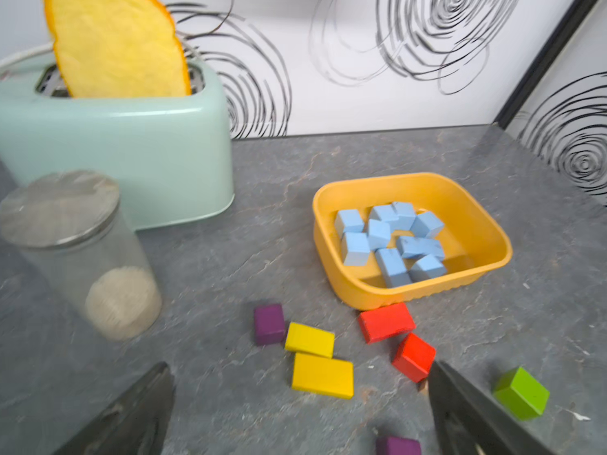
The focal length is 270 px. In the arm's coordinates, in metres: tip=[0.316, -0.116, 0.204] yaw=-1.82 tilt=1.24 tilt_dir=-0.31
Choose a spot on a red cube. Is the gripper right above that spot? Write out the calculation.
Red cube: at (414, 357)
Spot straight below the gripper: (262, 443)
Error right in the picture ~ 0.146 m
Error up in the picture ~ 0.062 m
Picture right, in the arm's axes = (cos(yaw), sin(yaw)) = (cos(-1.82), sin(-1.82)) = (-0.247, -0.969)
Picture up, in the arm's axes = (-sin(yaw), cos(yaw)) = (0.969, -0.247)
Move = error right * picture right + error up * picture up = 0.146 * (-0.247, -0.969) + 0.062 * (0.969, -0.247) = (0.024, -0.157) m
Goal = tip + move = (0.316, -0.116) + (0.024, -0.157) = (0.340, -0.273) m
Distance to move = sqrt(0.024**2 + (-0.157)**2) = 0.159 m
Lined up (within 0.02 m)? 0.159 >= 0.02, so no
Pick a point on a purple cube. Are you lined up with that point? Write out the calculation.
Purple cube: at (267, 314)
Spot straight below the gripper: (262, 443)
Error right in the picture ~ -0.005 m
Error up in the picture ~ 0.095 m
Picture right, in the arm's axes = (cos(yaw), sin(yaw)) = (cos(-1.82), sin(-1.82)) = (-0.247, -0.969)
Picture up, in the arm's axes = (-sin(yaw), cos(yaw)) = (0.969, -0.247)
Move = error right * picture right + error up * picture up = -0.005 * (-0.247, -0.969) + 0.095 * (0.969, -0.247) = (0.093, -0.019) m
Goal = tip + move = (0.316, -0.116) + (0.093, -0.019) = (0.409, -0.135) m
Distance to move = sqrt(0.093**2 + (-0.019)**2) = 0.095 m
Lined up (within 0.02 m)? 0.095 >= 0.02, so no
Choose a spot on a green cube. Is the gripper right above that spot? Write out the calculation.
Green cube: at (520, 392)
Spot straight below the gripper: (262, 443)
Error right in the picture ~ 0.247 m
Error up in the picture ~ 0.035 m
Picture right, in the arm's axes = (cos(yaw), sin(yaw)) = (cos(-1.82), sin(-1.82)) = (-0.247, -0.969)
Picture up, in the arm's axes = (-sin(yaw), cos(yaw)) = (0.969, -0.247)
Move = error right * picture right + error up * picture up = 0.247 * (-0.247, -0.969) + 0.035 * (0.969, -0.247) = (-0.027, -0.248) m
Goal = tip + move = (0.316, -0.116) + (-0.027, -0.248) = (0.289, -0.364) m
Distance to move = sqrt((-0.027)**2 + (-0.248)**2) = 0.249 m
Lined up (within 0.02 m)? 0.249 >= 0.02, so no
